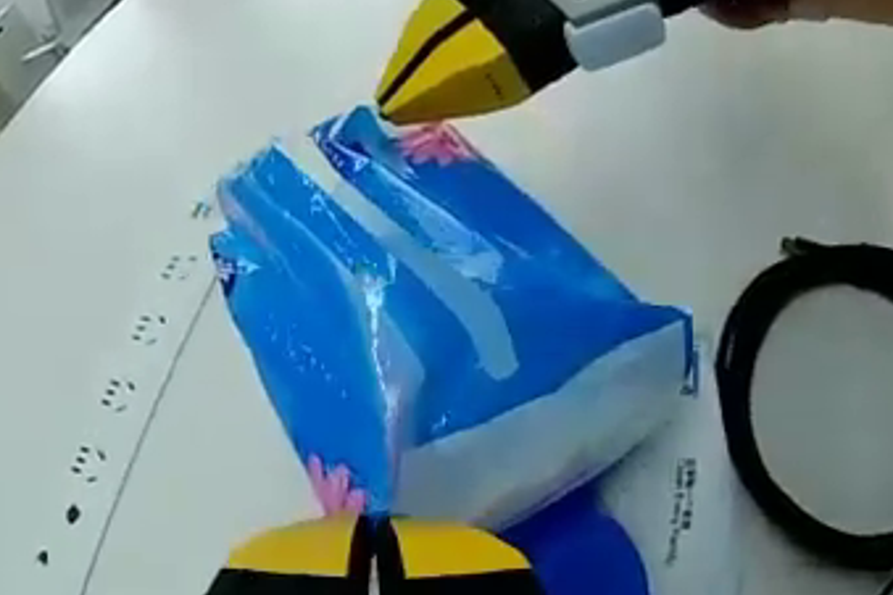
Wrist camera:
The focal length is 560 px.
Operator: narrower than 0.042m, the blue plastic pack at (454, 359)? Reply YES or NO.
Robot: NO
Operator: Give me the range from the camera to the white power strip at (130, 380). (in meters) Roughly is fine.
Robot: About 0.28m
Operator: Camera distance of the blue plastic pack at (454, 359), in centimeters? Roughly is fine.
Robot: About 11cm
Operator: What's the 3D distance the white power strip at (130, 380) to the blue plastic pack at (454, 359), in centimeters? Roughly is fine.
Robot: About 23cm
